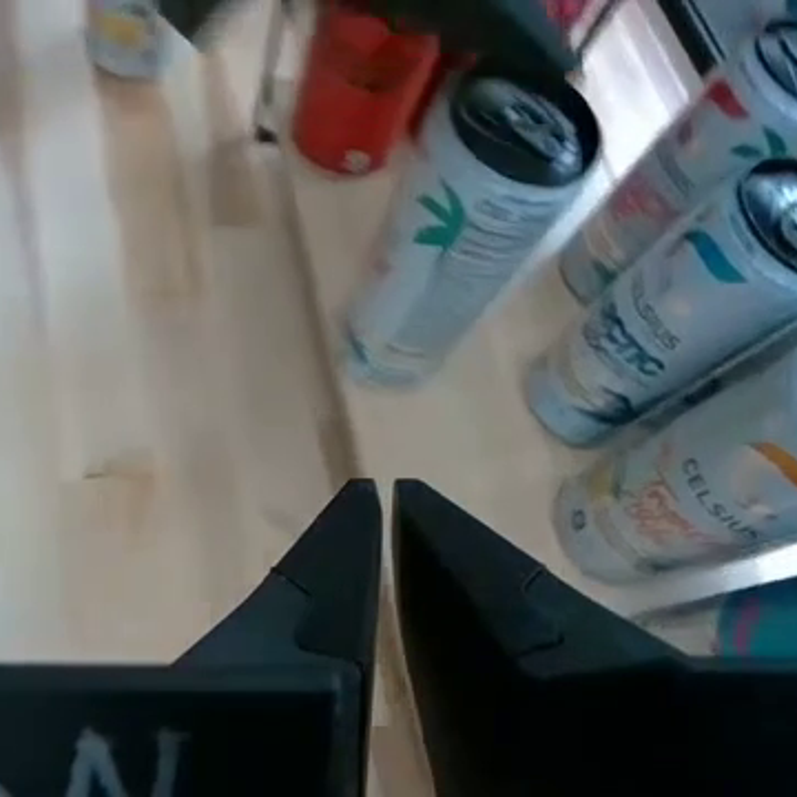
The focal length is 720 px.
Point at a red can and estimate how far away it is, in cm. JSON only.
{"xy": [370, 63], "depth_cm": 33.1}
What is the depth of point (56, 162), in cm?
42.3
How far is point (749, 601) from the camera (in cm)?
26.4
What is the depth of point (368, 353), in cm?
34.3
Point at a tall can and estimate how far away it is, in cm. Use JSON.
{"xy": [784, 98], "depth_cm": 27.7}
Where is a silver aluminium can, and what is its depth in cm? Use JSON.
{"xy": [136, 52], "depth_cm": 44.0}
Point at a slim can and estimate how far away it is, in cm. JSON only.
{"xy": [508, 151], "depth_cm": 22.7}
